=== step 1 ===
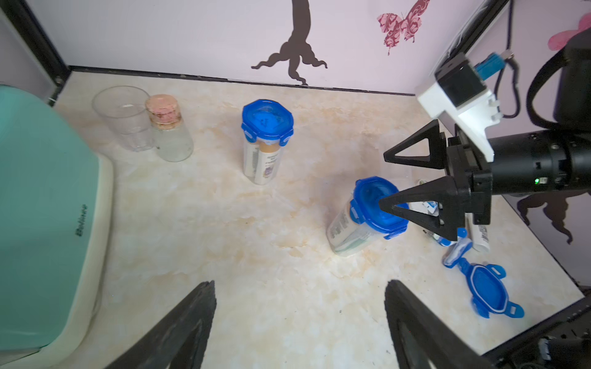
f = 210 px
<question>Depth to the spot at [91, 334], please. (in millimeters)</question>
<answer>260 mm</answer>
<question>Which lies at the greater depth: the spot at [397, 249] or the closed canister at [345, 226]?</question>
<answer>the spot at [397, 249]</answer>
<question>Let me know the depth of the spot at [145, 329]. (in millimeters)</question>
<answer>274 mm</answer>
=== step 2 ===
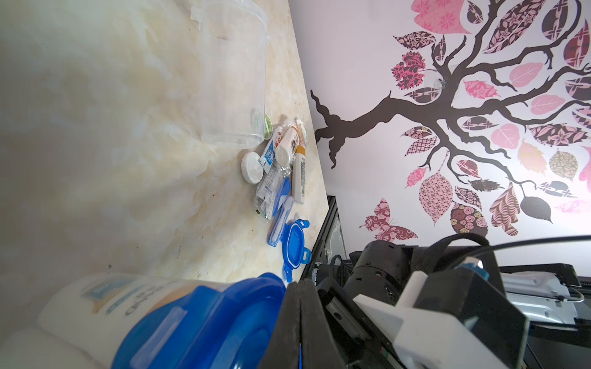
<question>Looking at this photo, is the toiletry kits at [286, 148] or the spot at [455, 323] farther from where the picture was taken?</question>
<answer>the toiletry kits at [286, 148]</answer>
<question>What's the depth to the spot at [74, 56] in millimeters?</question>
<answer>146 mm</answer>
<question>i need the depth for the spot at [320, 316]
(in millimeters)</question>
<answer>71 mm</answer>
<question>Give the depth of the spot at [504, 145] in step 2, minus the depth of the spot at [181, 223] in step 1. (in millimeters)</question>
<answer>194 mm</answer>
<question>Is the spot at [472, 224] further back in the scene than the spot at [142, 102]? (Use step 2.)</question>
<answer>yes</answer>
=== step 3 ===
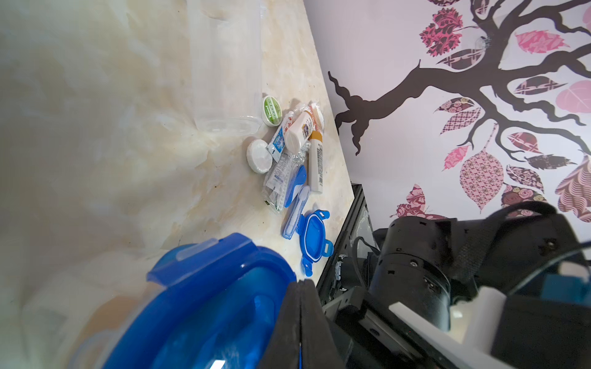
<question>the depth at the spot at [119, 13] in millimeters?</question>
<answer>176 mm</answer>
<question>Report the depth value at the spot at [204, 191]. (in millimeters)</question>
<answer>225 mm</answer>
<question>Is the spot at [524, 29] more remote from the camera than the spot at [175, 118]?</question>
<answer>yes</answer>
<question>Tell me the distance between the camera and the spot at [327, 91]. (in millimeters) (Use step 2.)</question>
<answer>659 mm</answer>
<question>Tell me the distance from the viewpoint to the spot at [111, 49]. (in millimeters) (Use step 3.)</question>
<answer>169 mm</answer>
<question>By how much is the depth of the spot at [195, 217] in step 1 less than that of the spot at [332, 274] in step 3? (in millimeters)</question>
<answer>74 mm</answer>
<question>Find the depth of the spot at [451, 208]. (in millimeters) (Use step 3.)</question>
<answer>627 mm</answer>
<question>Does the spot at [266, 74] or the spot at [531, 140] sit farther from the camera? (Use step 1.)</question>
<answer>the spot at [266, 74]</answer>
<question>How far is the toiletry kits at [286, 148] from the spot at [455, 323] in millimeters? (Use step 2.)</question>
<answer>305 mm</answer>
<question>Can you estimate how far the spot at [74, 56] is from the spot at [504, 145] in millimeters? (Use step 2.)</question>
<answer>817 mm</answer>
